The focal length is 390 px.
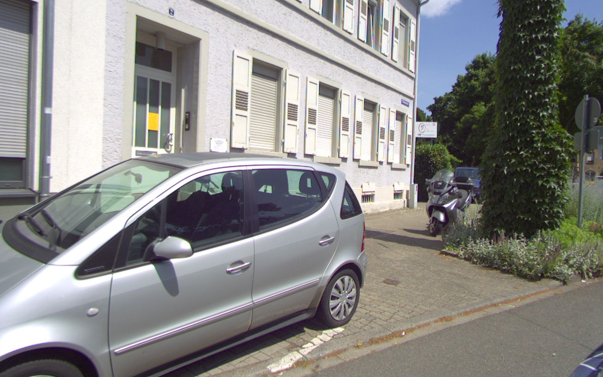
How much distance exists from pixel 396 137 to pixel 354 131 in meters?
3.67

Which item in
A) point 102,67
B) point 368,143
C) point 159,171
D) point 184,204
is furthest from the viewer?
point 368,143

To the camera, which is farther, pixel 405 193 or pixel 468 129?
pixel 468 129

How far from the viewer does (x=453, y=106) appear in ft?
188

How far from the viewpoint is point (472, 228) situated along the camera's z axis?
7.66 metres

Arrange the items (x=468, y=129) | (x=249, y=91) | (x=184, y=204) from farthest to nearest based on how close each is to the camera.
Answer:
(x=468, y=129)
(x=249, y=91)
(x=184, y=204)

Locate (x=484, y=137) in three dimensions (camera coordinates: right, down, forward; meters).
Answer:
(3.38, -0.92, 7.32)

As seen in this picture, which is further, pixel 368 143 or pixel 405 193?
pixel 405 193

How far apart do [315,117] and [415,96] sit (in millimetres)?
7301

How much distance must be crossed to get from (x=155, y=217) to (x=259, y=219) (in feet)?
3.67

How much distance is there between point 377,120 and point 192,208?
1020cm

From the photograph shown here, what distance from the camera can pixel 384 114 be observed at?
523 inches

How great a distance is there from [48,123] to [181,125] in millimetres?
2620

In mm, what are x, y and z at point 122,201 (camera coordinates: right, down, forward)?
(-1255, 87, 2647)

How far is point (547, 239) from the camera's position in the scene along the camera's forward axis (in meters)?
6.37

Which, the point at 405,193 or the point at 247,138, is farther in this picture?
the point at 405,193

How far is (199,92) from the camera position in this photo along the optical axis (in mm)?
6918

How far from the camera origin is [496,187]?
6.98m

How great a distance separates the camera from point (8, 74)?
4656 millimetres

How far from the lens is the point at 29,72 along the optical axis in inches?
190

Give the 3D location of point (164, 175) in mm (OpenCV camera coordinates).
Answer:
(-954, -84, 2641)

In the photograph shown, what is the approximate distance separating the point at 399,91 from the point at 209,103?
919cm

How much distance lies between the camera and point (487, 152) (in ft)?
24.0
